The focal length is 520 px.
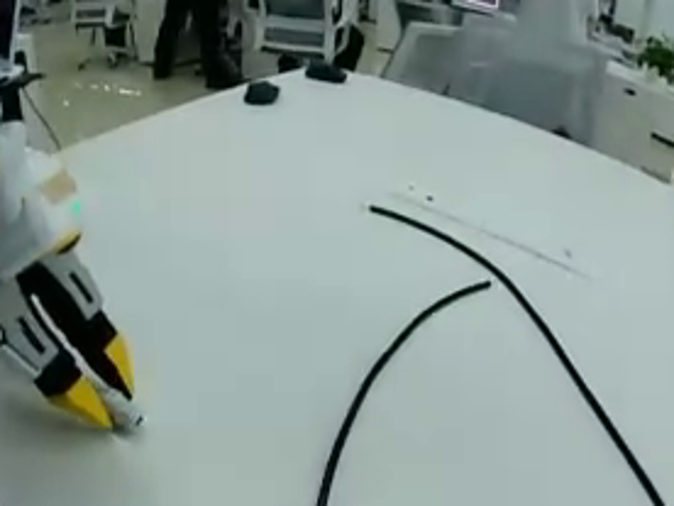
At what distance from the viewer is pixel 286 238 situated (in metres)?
0.548

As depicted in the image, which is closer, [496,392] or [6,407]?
[6,407]

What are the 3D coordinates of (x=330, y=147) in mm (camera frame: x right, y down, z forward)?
(-6, -162, 786)

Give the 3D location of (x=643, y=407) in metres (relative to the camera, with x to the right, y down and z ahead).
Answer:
(0.293, 0.128, 0.405)

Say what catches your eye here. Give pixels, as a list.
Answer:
- cable [572,370]

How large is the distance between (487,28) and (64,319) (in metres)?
1.408

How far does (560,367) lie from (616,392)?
2.46 inches

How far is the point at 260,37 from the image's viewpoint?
2.956 metres

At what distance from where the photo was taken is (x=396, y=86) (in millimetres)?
1185

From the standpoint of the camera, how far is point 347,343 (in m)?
0.423

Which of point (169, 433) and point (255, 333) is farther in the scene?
point (255, 333)

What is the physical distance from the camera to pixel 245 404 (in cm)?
35.3

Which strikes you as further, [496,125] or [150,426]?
[496,125]

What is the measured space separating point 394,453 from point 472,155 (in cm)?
63.0

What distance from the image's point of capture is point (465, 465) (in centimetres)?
33.3

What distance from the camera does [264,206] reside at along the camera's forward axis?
23.69 inches

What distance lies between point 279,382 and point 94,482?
0.155 m

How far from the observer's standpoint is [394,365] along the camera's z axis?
0.408 metres
